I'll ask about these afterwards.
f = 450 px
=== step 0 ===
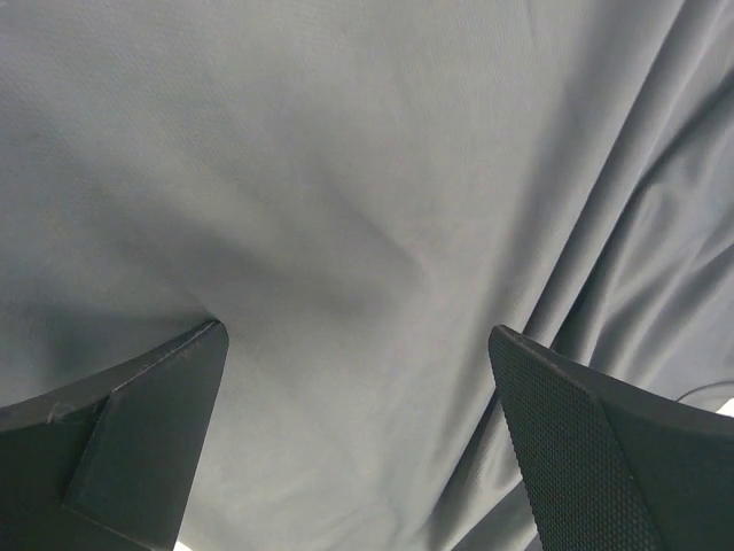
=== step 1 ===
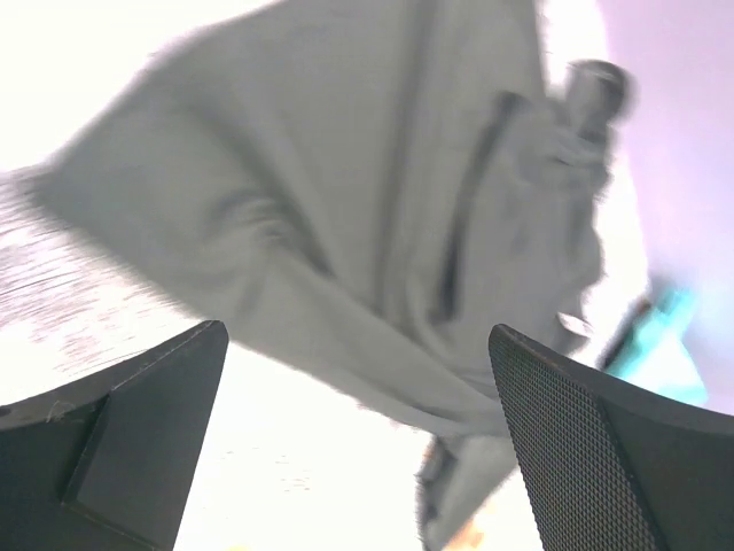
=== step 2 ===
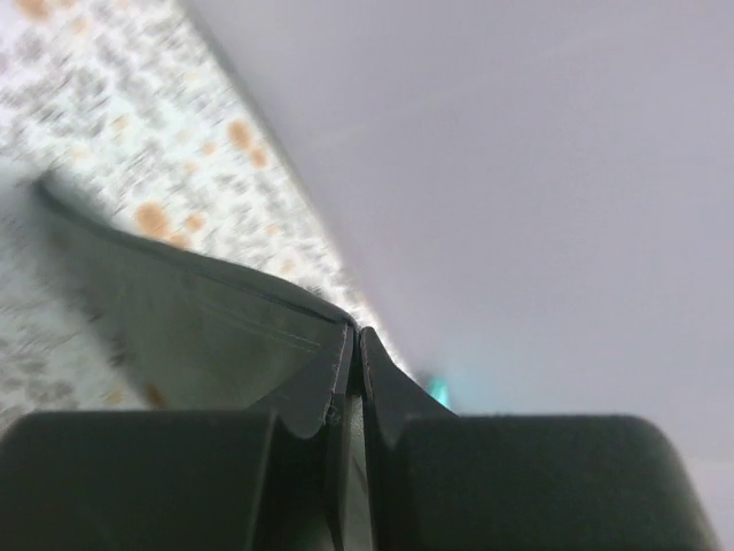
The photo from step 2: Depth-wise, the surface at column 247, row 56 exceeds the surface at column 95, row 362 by 0.211 m.
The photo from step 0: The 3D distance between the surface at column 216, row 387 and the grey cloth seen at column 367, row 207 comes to 0.075 m.
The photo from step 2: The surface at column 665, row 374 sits 0.749 m from the camera.
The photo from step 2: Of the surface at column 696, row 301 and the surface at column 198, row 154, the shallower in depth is the surface at column 198, row 154.
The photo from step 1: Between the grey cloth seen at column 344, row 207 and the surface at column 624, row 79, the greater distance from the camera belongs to the surface at column 624, row 79.
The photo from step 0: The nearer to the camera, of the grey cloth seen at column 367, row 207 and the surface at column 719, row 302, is the grey cloth seen at column 367, row 207.
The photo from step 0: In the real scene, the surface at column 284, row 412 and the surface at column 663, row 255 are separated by 0.199 m, point to point.
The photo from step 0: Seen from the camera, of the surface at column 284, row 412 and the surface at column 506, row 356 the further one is the surface at column 284, row 412.
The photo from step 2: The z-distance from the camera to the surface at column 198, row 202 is 0.544 m.
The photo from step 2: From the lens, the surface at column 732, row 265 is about 0.596 m away.
